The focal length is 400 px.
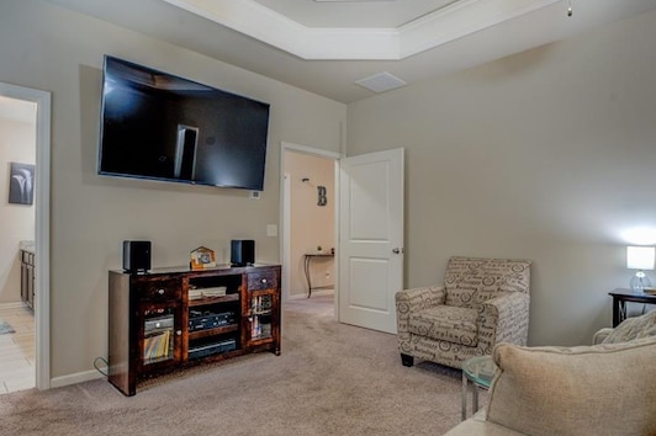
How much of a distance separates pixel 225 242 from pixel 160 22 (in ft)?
6.01

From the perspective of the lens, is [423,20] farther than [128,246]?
Yes

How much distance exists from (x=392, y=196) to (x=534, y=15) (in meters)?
2.02

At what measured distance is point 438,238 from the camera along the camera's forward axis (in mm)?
4143

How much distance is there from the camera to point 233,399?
2.56m

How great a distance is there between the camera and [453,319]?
2993mm

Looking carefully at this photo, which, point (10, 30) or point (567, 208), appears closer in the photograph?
point (10, 30)

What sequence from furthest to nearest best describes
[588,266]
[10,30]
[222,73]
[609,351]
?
[222,73], [588,266], [10,30], [609,351]

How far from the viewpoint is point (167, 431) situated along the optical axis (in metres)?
2.15

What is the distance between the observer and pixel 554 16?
300 centimetres

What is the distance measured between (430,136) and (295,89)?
1531mm

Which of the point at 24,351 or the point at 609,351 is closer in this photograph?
the point at 609,351

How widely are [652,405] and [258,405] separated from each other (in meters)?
2.14

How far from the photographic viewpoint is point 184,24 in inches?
121

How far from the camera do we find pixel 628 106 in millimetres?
3058

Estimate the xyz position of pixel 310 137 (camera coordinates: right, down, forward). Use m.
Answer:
(-0.20, -0.90, 4.56)

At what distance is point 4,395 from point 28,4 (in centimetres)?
260

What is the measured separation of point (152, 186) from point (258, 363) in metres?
1.70

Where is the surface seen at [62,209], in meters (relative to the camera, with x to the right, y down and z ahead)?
(-1.86, -0.05, 2.81)

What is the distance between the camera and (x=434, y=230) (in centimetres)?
418

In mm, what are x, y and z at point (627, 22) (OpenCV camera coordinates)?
(2217, -1446, 3065)

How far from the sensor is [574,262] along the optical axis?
10.7 ft

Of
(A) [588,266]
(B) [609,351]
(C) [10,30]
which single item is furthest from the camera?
(A) [588,266]
